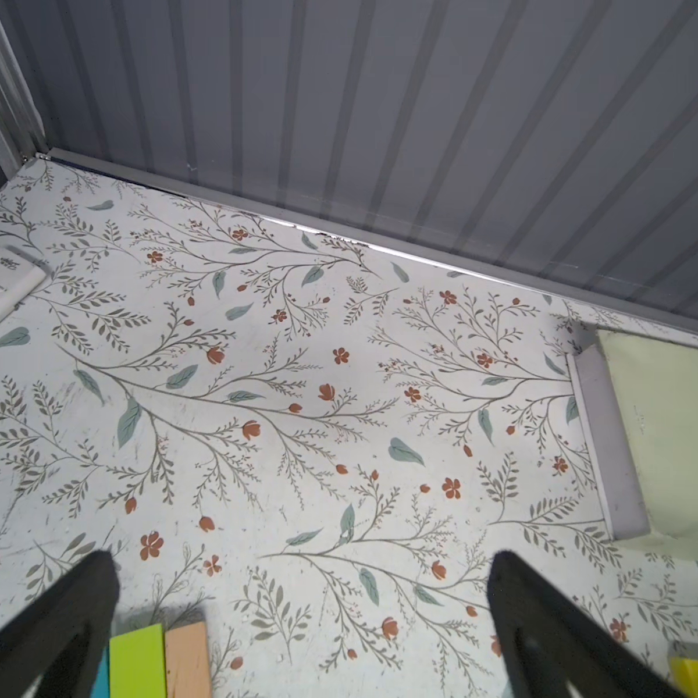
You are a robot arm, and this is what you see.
Query: Quick one: is the green block located at (139, 661) leftward of the tool tip?
Result: Yes
Query: would 10 cm of forward travel leave the gripper short of the green block located at (139, 661)
Result: No
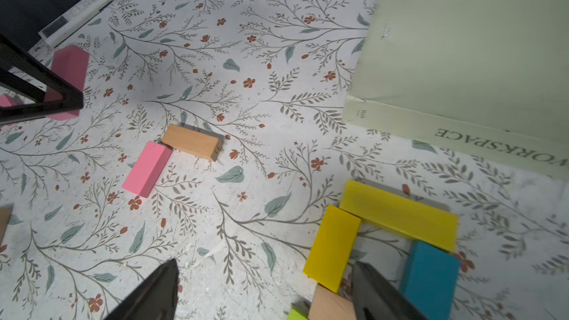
Query: Quick one: is the blue block leftward of the tool tip?
Result: No
Query: would 7 cm of forward travel leave the gripper short of the book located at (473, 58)
Result: Yes
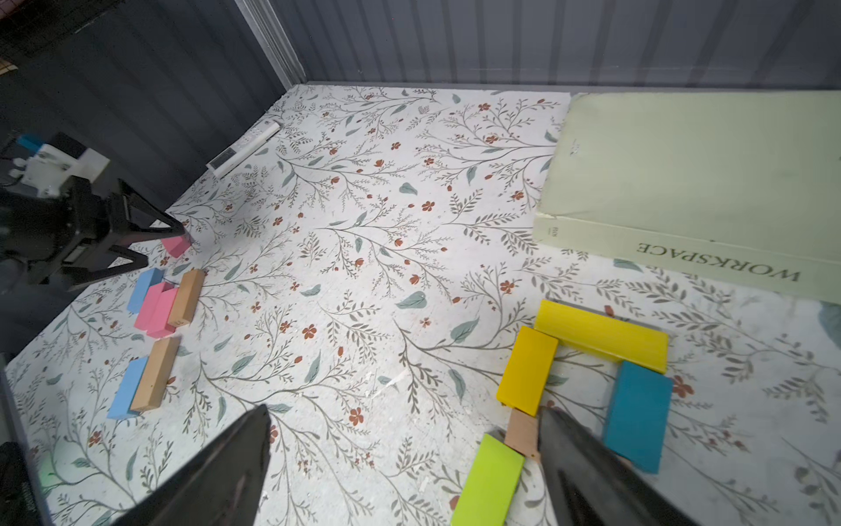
Query: Quick one: is the orange-yellow leftward of the tool tip?
Result: No
Query: would 5 cm of forward travel leave the gripper short of the long yellow block
Result: Yes
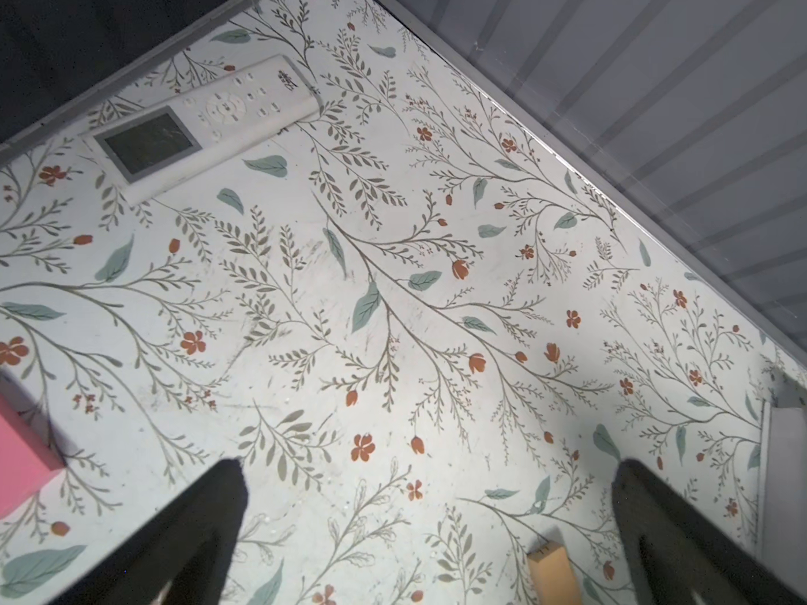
Query: Quick one: is the white remote located at (209, 122) leftward of the tool tip?
Result: Yes
Query: would 10 cm of forward travel leave the gripper short of the white remote located at (209, 122)
Result: Yes
